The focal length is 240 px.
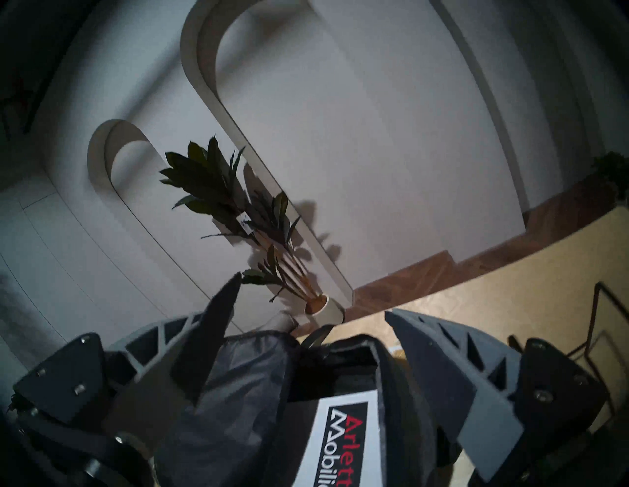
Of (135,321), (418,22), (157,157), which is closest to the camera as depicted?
(418,22)

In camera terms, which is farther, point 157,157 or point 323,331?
point 157,157

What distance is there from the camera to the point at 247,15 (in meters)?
1.18

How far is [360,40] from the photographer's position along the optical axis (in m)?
1.04

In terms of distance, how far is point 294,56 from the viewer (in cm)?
127.4

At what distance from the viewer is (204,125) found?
4.426 ft

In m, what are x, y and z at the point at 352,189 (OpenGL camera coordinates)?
(0.277, 0.363, -1.599)

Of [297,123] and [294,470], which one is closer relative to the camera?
[294,470]

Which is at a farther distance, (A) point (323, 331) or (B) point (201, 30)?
(B) point (201, 30)

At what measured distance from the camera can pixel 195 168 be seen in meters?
1.18

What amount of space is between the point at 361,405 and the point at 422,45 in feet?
4.78

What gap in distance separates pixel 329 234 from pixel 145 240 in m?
1.61

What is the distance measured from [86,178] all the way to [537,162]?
10.933ft

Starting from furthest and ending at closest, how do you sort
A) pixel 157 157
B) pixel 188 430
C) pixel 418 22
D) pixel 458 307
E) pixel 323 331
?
pixel 157 157, pixel 418 22, pixel 323 331, pixel 458 307, pixel 188 430

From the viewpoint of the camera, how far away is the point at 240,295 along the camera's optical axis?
7.284ft

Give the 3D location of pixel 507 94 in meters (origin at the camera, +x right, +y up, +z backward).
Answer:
(1.164, 0.884, -1.151)

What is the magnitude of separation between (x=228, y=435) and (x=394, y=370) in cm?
24.5

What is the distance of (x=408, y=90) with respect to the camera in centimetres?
111.0

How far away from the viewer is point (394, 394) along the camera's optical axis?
259 millimetres

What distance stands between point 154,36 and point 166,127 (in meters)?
0.58

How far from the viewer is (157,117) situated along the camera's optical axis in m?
1.36

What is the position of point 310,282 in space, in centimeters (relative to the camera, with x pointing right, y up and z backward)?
(-0.3, -29.4, -177.5)

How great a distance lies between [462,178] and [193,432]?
5.054 feet
